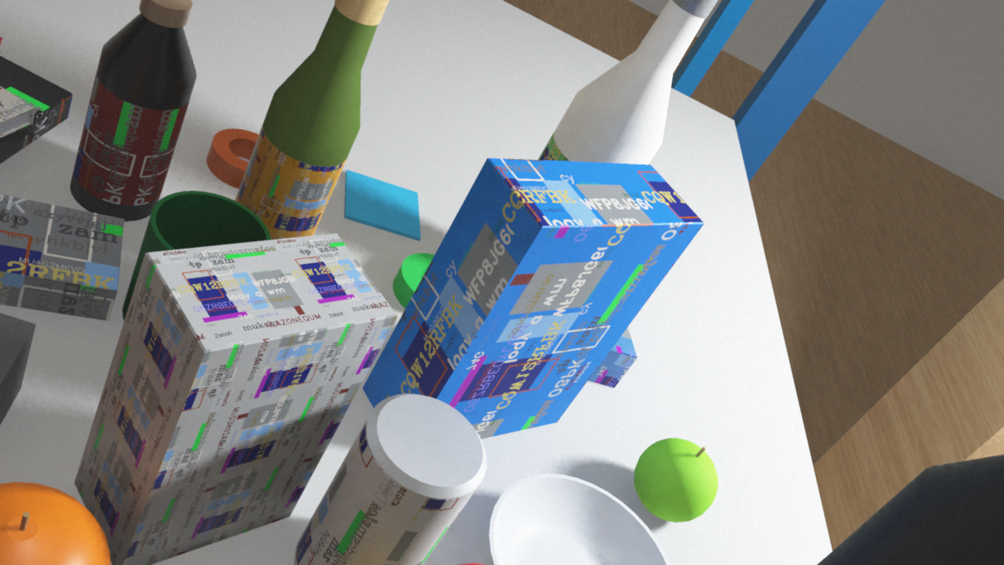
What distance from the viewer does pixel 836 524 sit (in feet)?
6.37

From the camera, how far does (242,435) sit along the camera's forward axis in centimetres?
45.0

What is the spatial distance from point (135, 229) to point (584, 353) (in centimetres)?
33.0

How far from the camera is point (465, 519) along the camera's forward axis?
1.998ft

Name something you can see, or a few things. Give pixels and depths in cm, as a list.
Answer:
- box (226, 391): 41.4 cm
- can (396, 486): 45.1 cm

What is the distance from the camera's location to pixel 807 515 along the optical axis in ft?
2.54

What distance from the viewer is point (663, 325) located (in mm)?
893

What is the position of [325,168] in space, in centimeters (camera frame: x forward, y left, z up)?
(62.5, 11.7, 7.6)

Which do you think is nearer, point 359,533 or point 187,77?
point 359,533

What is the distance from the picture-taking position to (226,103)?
2.748ft

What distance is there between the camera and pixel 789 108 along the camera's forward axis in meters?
2.72

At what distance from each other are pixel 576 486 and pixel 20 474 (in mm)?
338

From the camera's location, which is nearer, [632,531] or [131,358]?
[131,358]

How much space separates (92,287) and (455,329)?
0.22 m

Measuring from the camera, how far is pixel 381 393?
0.64 meters

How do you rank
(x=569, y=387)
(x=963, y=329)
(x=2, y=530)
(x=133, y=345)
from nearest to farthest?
(x=2, y=530)
(x=133, y=345)
(x=569, y=387)
(x=963, y=329)

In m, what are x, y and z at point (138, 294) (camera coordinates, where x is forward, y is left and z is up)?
(0.421, 0.163, -0.005)
